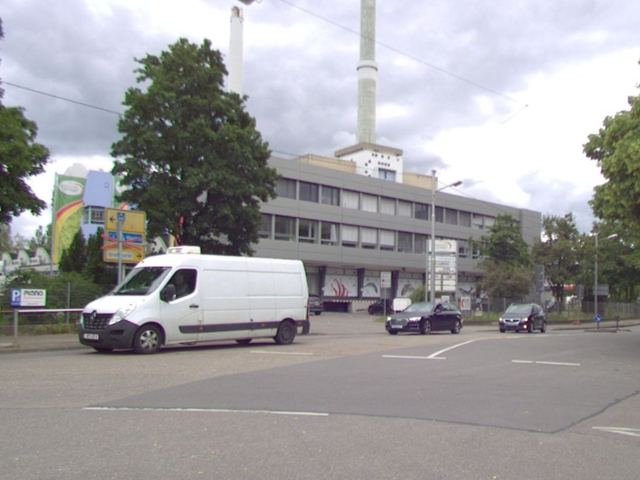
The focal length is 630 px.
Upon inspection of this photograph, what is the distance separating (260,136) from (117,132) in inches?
212

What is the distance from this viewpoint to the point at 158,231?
24798 mm

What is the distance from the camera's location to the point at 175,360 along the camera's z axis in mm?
13494

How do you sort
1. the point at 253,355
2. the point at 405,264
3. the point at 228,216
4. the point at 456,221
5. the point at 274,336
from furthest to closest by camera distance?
the point at 456,221, the point at 405,264, the point at 228,216, the point at 274,336, the point at 253,355

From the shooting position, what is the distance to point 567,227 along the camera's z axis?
2230 inches

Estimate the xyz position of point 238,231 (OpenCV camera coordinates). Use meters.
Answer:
(-3.48, -0.35, 27.90)

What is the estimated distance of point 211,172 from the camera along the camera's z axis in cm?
2481

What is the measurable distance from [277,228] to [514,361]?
140 ft

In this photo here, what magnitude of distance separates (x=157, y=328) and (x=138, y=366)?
2.64 meters

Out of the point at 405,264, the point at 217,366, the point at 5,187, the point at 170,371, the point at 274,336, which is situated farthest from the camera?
the point at 405,264

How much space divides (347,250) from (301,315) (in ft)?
128

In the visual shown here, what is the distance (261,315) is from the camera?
1712cm

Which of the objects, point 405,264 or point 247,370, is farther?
point 405,264

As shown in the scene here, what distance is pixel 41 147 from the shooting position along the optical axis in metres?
20.4

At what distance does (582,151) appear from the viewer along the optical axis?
27731mm

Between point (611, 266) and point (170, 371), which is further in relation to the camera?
point (611, 266)

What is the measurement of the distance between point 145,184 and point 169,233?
4.69m

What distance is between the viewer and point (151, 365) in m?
12.3

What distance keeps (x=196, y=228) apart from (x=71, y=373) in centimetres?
1442

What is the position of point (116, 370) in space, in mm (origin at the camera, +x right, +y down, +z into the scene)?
(-3584, 2279, 11616)

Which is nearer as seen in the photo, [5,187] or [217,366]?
[217,366]

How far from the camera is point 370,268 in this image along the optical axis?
6013 cm

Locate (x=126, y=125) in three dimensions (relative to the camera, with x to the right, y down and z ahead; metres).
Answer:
(-7.40, -4.31, 25.61)
